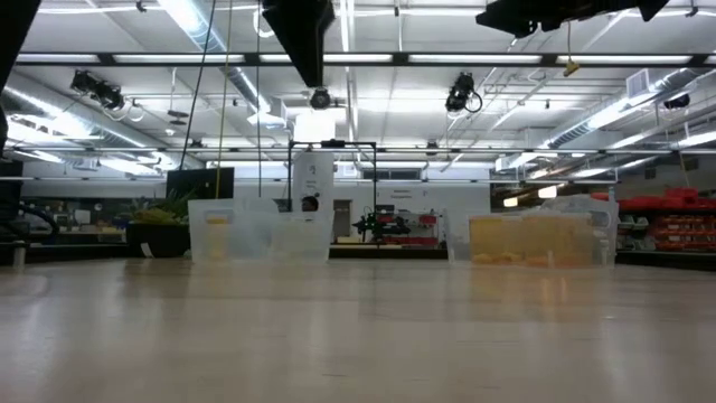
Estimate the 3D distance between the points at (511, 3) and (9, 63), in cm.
56.1
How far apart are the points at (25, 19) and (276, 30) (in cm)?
28.0
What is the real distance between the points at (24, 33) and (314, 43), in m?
0.317
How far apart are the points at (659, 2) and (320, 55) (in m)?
0.413
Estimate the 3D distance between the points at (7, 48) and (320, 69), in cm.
32.4
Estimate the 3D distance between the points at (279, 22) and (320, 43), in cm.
6.8
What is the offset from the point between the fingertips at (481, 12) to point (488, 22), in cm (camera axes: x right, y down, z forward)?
1.7, 0.2, 2.3
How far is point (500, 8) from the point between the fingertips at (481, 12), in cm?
3.3
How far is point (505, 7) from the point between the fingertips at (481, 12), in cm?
3.7
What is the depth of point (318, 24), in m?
0.337
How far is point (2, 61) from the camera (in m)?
0.378
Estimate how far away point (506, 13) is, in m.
0.442
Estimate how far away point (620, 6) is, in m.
0.457
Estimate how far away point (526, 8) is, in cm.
43.4
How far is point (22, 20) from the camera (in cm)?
38.0
